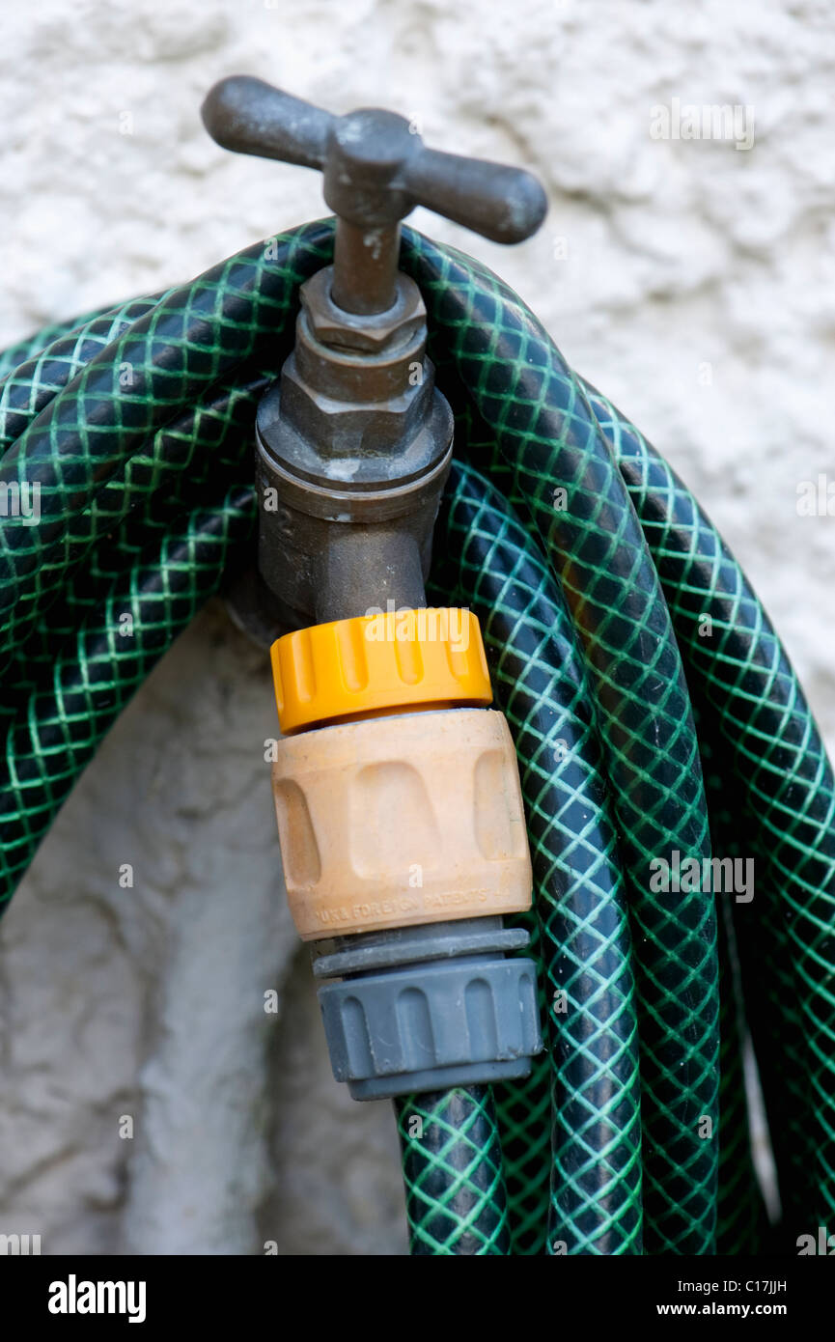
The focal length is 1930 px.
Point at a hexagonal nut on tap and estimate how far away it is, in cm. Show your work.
Location: (361, 325)
Edge pixels: (302, 310), (425, 322)
Size in pixels = sqrt((425 - 302)**2 + (322 - 310)**2) = 124 px
Actual size ~ 1.9 cm
Distance from the camera = focal length * actual size / size in pixels = 1930 * 1.9 / 124 = 29.6 cm
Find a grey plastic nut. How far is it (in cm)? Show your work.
Location: (433, 1024)
Edge pixels: (329, 1040), (536, 1011)
Size in pixels = sqrt((536 - 329)**2 + (1040 - 1011)**2) = 209 px
Actual size ~ 3.3 cm
Distance from the camera = focal length * actual size / size in pixels = 1930 * 3.3 / 209 = 30.5 cm
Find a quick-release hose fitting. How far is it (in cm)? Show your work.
Location: (405, 851)
Edge pixels: (370, 618), (442, 1084)
Size in pixels = sqrt((442 - 370)**2 + (1084 - 618)**2) = 472 px
Actual size ~ 7.4 cm
Distance from the camera = focal length * actual size / size in pixels = 1930 * 7.4 / 472 = 30.3 cm
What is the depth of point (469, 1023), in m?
0.300
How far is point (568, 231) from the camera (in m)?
0.384
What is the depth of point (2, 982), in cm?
39.8
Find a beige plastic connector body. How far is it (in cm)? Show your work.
Location: (402, 822)
Edge pixels: (281, 840), (519, 802)
Size in pixels = sqrt((519 - 281)**2 + (840 - 802)**2) = 241 px
Actual size ~ 3.8 cm
Distance from the camera = focal length * actual size / size in pixels = 1930 * 3.8 / 241 = 30.4 cm
